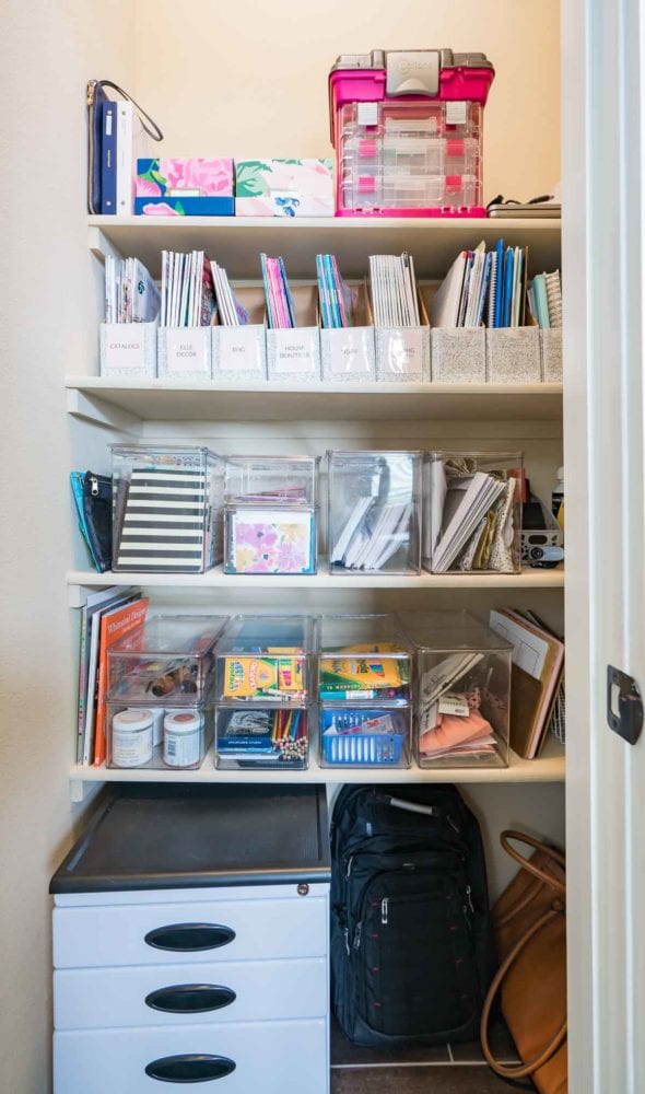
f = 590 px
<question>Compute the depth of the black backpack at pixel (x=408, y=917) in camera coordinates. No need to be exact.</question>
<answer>115 centimetres</answer>
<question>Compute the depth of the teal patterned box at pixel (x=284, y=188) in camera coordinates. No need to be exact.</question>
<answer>108 centimetres</answer>
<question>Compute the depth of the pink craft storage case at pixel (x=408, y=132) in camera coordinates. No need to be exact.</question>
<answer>113 centimetres</answer>
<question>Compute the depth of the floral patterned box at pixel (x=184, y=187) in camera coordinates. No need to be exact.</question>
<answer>109 centimetres</answer>
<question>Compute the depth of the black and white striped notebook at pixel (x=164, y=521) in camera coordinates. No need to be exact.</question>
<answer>107 centimetres</answer>
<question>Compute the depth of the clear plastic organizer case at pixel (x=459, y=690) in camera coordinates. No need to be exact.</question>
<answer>114 centimetres</answer>
